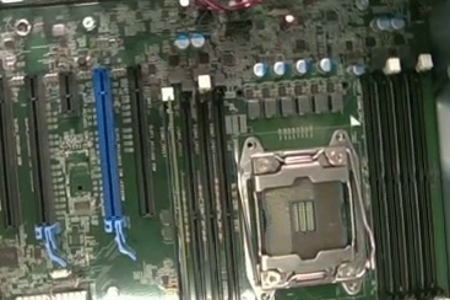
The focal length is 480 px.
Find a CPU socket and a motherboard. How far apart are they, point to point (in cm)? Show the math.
CPU socket: at (308, 231), depth ~ 30.0 cm
Motherboard: at (128, 159), depth ~ 29.8 cm
Difference across the image ~ 12.0 cm
Depth difference = 30.0 - 29.8 = 0.2 cm
Distance = sqrt(difference across the image**2 + depth difference**2) = sqrt(12.0**2 + 0.2**2) = 12.0 cm
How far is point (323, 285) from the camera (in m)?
0.302
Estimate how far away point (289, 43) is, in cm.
30.3
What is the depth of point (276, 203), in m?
0.298
